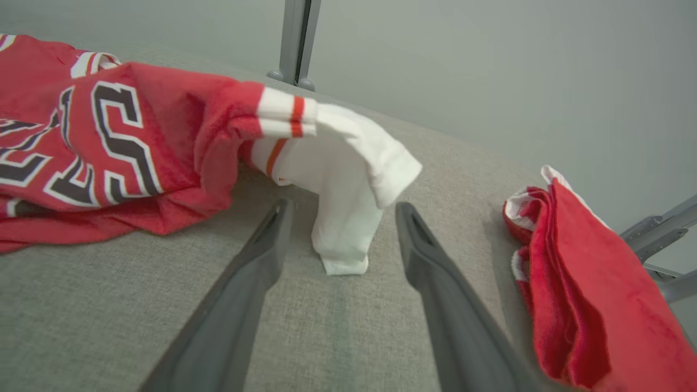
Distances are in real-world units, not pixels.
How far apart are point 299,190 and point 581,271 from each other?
0.189 m

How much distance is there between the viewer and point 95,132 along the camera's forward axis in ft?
0.390

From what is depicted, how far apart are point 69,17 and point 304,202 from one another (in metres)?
0.798

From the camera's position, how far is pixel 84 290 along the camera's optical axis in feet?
0.378

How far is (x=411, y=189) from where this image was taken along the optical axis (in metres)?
0.230

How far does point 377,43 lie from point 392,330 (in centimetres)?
53.3

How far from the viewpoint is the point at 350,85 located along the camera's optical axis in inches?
23.03

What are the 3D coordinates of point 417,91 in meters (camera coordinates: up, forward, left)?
(0.222, 0.572, -0.155)

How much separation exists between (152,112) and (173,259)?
7.3 cm

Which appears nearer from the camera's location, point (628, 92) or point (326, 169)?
point (326, 169)

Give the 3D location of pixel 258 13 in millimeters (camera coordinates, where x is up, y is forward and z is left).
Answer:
(349, 505, 170)

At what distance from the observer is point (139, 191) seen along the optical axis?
0.397 feet

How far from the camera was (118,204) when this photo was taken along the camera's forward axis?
13.1 centimetres

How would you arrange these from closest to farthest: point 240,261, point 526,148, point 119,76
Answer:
1. point 240,261
2. point 119,76
3. point 526,148

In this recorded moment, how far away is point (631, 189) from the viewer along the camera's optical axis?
638 millimetres

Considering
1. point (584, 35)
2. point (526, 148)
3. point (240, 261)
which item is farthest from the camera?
point (526, 148)

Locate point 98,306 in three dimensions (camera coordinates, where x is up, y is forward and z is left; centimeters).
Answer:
(-5.1, 11.3, 11.1)

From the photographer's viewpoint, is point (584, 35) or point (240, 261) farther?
point (584, 35)

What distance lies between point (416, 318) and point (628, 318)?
0.151 m

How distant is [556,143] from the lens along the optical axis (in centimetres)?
59.9

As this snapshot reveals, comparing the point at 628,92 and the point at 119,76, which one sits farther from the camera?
the point at 628,92

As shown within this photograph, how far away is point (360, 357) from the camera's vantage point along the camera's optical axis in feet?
0.426

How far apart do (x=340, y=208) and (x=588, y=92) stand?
66.4 centimetres
